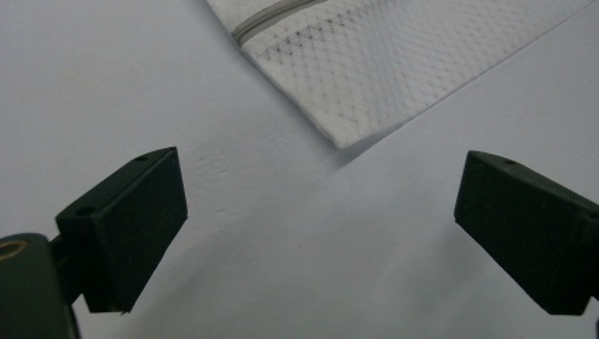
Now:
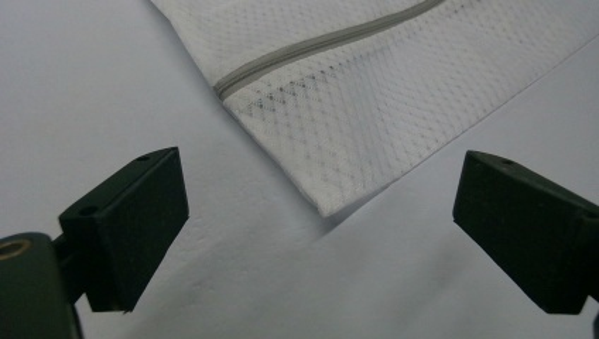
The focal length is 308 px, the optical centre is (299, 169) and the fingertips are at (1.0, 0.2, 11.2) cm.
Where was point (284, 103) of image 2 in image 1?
[301, 46]
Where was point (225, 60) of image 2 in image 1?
[242, 6]
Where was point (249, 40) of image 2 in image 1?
out of view
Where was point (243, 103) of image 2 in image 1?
[261, 48]
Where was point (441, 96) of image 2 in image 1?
[460, 39]
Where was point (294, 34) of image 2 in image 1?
out of view
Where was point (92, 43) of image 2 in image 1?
out of view
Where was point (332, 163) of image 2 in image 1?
[348, 100]
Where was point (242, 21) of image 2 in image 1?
out of view
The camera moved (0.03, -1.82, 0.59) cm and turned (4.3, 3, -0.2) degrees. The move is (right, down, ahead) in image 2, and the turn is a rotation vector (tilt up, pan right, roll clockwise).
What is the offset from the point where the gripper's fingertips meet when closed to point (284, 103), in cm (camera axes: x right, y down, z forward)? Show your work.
Match in image 1: (301, 46)
Lens distortion: small
With the camera's turn undone = (301, 46) rotated by (-4.3, -3, 0.2) degrees = (285, 72)
Shift in y = 72 − 103 = -31 px
Pixels from centre = 72 − 169 = -97 px
Depth = (focal length × move down − pixels from centre × move ahead) / shift = (308 × (-1.82) − (-97) × 0.59) / (-31) = (-560.56 − (-57.23)) / (-31) = -503.33 / (-31) = 16.2 cm
Right of the camera = (x − centre x) × depth / focal length = (284 − 299) × 16.2 / 308 = -0.8 cm
Down from the camera = (y − centre y) × depth / focal length = (103 − 169) × 16.2 / 308 = -3.5 cm
Offset = (right, down, depth) − fingertips = (-0.8, -3.5, 16.2) − (1.0, 0.2, 11.2) = (-1.8, -3.7, 5.0) cm
Would closing now pinch that exact spot? no
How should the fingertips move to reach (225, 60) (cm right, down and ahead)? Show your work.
Match in image 1: (242, 6)
Lens distortion: small
With the camera's turn undone = (242, 6) rotated by (-4.3, -3, 0.2) degrees = (228, 33)
Shift in y = 33 − 60 = -27 px
Pixels from centre = 33 − 169 = -136 px
Depth = (focal length × move down − pixels from centre × move ahead) / shift = (308 × (-1.82) − (-136) × 0.59) / (-27) = (-560.56 − (-80.24)) / (-27) = -480.32 / (-27) = 17.8 cm
Right of the camera = (x − centre x) × depth / focal length = (225 − 299) × 17.8 / 308 = -4.3 cm
Down from the camera = (y − centre y) × depth / focal length = (60 − 169) × 17.8 / 308 = -6.3 cm
Offset = (right, down, depth) − fingertips = (-4.3, -6.3, 17.8) − (1.0, 0.2, 11.2) = (-5.3, -6.5, 6.6) cm
Would closing now pinch that exact spot? no
